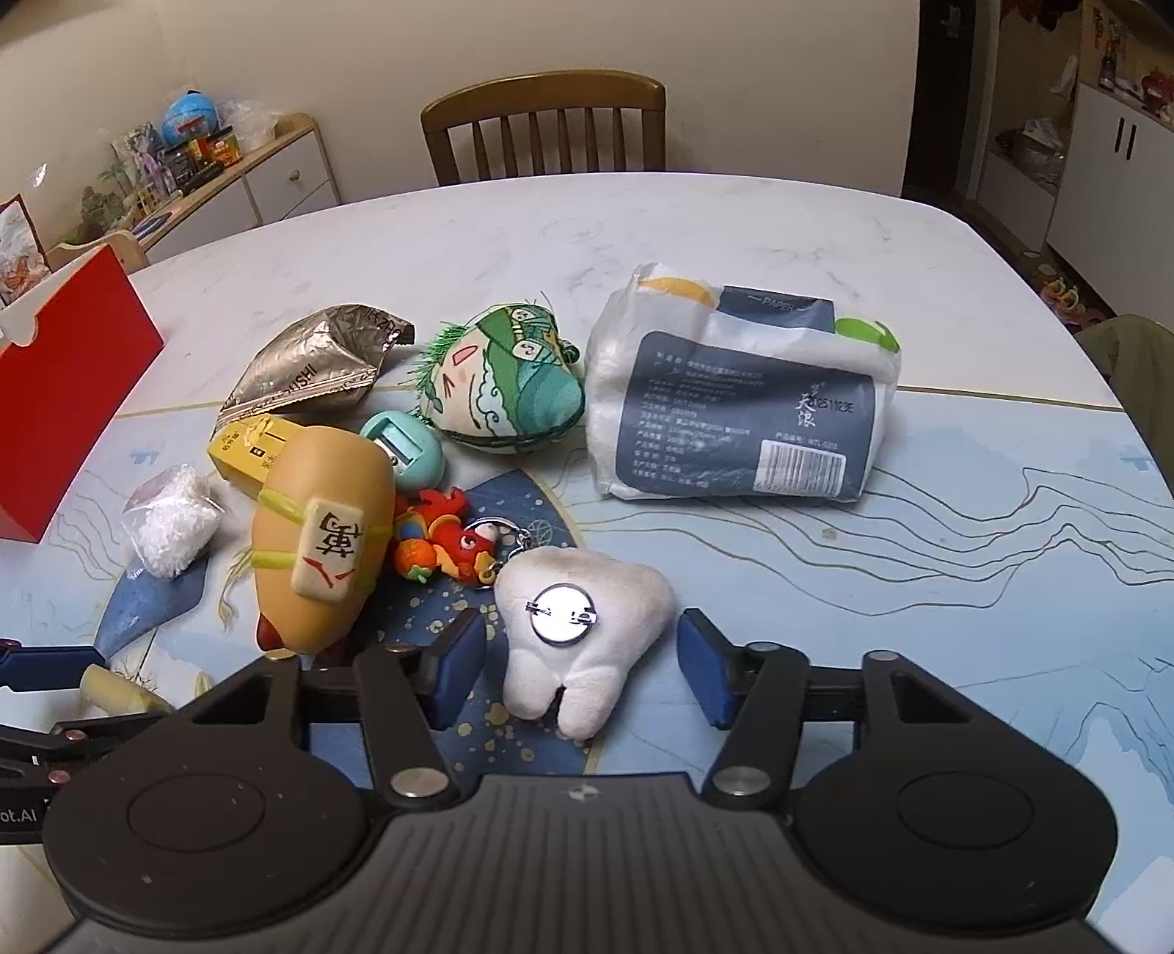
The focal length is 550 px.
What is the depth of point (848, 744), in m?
0.132
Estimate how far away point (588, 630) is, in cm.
13.1
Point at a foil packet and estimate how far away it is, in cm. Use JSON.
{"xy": [323, 362], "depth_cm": 22.4}
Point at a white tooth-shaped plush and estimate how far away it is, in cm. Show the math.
Position in the image: (633, 597)
Endpoints: (539, 717), (602, 555)
Size in pixels = sqrt((602 - 539)**2 + (717 - 555)**2) = 174 px
Real size ~ 4.6 cm
Depth = focal length * real size / size in pixels = 550 * 4.6 / 174 = 14.5 cm
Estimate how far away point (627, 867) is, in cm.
4.4
